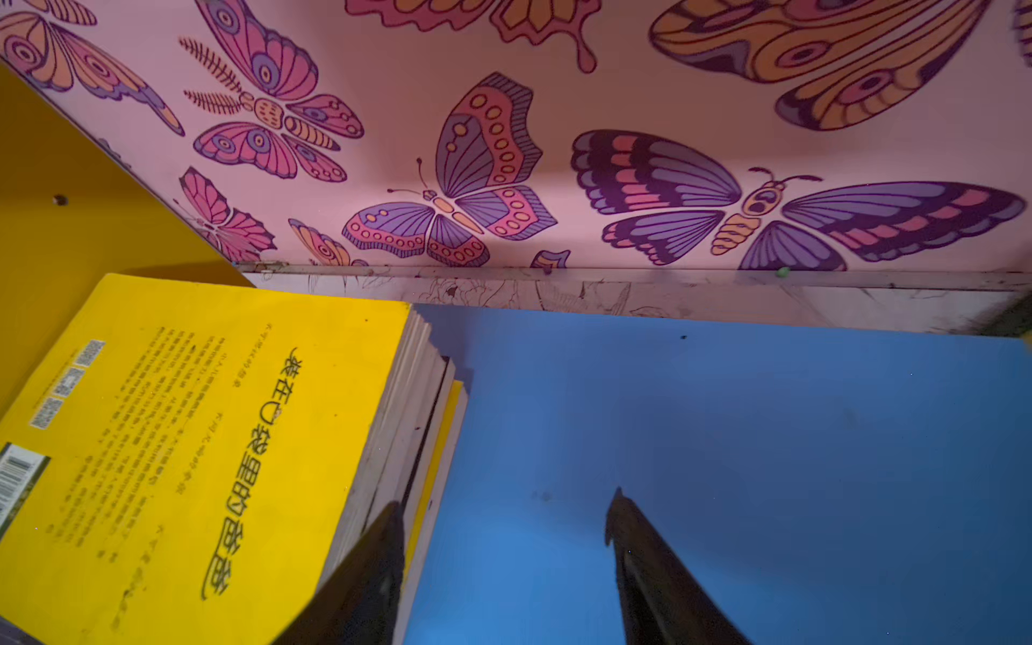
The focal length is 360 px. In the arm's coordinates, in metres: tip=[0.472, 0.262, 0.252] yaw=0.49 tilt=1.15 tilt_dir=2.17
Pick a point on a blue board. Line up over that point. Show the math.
Blue board: pixel (725, 446)
Spot straight below the gripper: (557, 567)
Gap right in the image ≈ 0.087 m
Gap up in the image ≈ 0.046 m
Image right, in the arm's axes = (cos(yaw), sin(yaw)) = (cos(0.49), sin(0.49)) = (0.882, 0.471)
Image up, in the arm's axes = (-sin(yaw), cos(yaw)) = (-0.471, 0.882)
Move = gap right * image right + gap up * image up = 0.087 * (0.882, 0.471) + 0.046 * (-0.471, 0.882) = (0.055, 0.082) m
Goal = tip + move = (0.472, 0.262) + (0.055, 0.082) = (0.527, 0.344) m
Length of the move = sqrt(0.055^2 + 0.082^2) = 0.099 m
Already lined up (within 0.02 m)? 0.099 >= 0.02, so no
